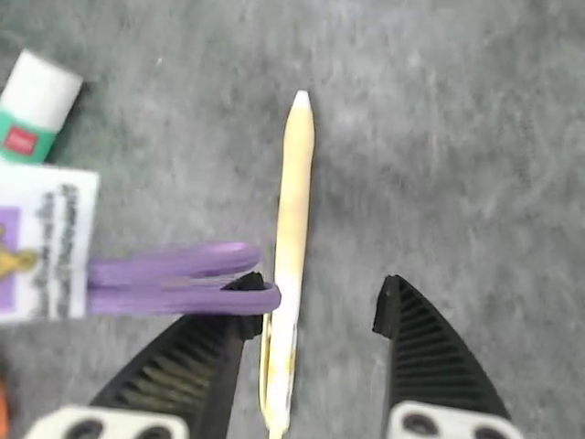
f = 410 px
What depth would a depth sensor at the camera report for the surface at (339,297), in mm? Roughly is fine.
172 mm from the camera.
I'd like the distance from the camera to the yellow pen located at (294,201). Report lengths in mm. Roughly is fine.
That's 159 mm.
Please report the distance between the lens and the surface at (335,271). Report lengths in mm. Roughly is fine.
170 mm.
